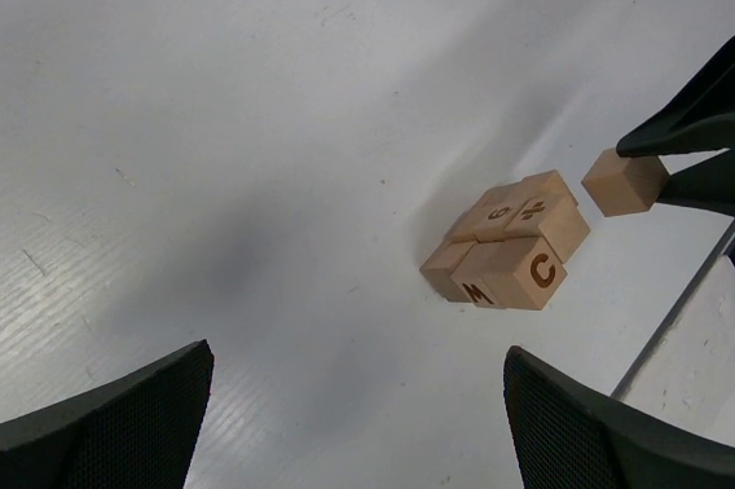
With the gripper camera view in mind, would the cube at [515, 273] be narrower than 2.2 in? Write 1 for yes and 0 for no.
1
Ignoring horizontal offset, is the cube at [515, 273] down or up from the block at [625, 185] in the frame?
Down.
